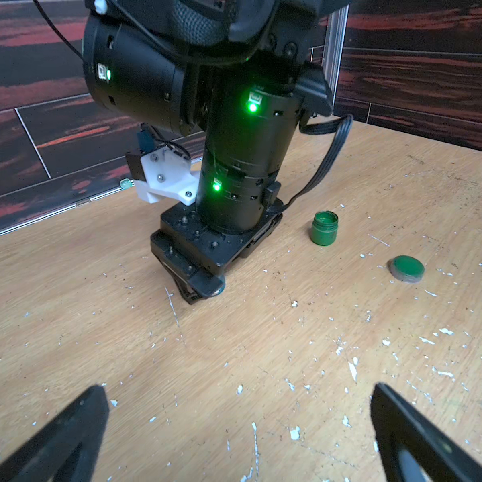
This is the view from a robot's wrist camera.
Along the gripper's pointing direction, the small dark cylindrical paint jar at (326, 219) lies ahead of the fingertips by 10.6 inches.
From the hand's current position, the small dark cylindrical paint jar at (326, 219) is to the right.
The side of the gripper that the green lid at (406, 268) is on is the right.
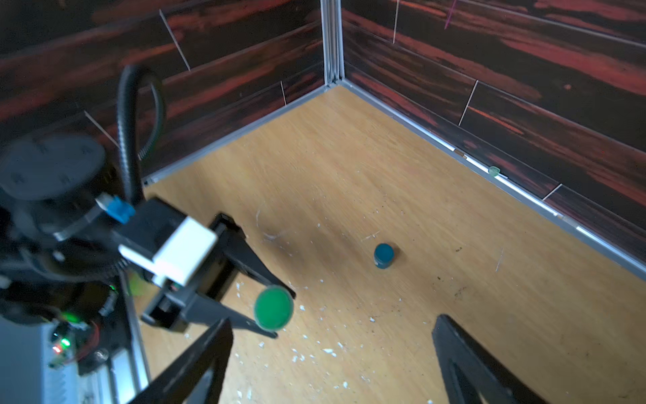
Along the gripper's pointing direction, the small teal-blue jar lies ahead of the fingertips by 9.7 inches.
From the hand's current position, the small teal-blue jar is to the right.
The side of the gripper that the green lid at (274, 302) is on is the left.
